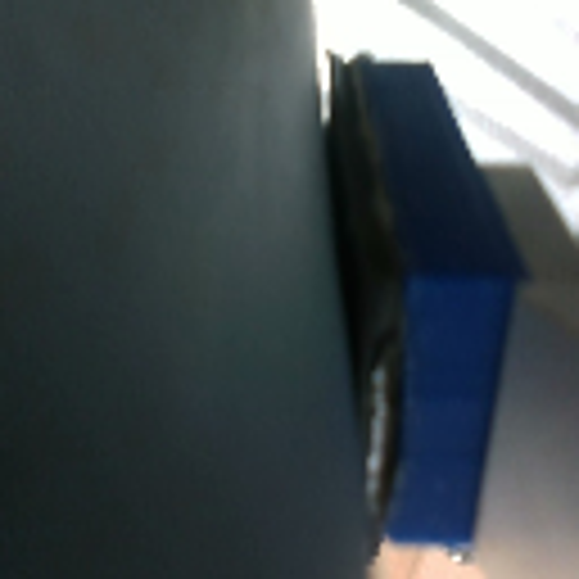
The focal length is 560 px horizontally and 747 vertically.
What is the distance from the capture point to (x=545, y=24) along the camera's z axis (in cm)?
22.9

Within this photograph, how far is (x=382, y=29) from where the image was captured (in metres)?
0.216

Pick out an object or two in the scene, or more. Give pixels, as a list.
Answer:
- blue cup (441, 273)

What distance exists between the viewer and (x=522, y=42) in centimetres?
22.9

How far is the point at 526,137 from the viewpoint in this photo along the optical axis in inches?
9.72

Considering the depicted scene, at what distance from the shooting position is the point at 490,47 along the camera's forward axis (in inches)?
8.98

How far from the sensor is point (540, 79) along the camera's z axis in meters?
0.237

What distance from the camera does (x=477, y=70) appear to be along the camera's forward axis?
23.0 centimetres

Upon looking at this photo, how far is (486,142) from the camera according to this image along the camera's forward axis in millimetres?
244
